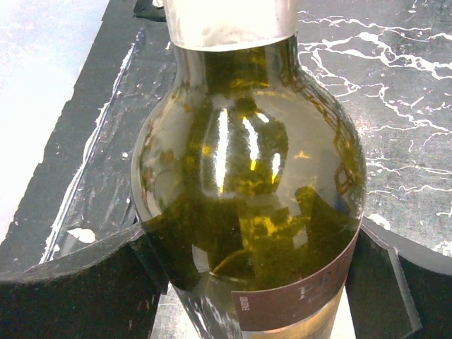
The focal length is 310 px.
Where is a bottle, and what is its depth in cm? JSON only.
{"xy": [247, 169], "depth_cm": 7.5}
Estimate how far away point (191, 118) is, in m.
0.078
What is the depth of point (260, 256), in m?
0.080
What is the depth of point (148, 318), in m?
0.105
